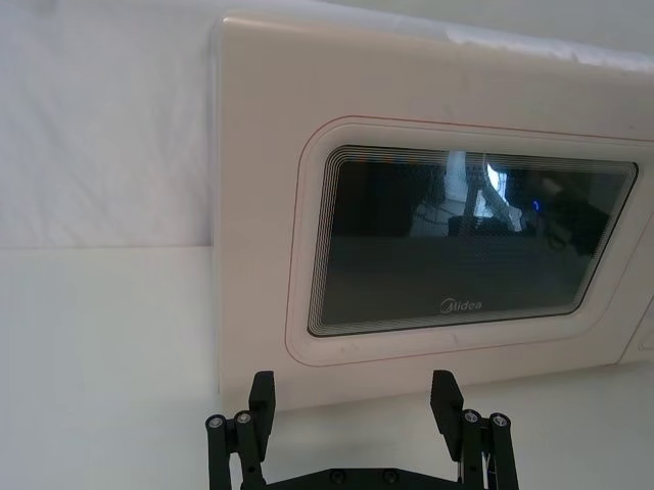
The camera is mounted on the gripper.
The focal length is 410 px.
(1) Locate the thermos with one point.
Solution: Not visible
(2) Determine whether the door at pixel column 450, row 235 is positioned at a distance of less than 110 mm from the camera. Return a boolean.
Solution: False
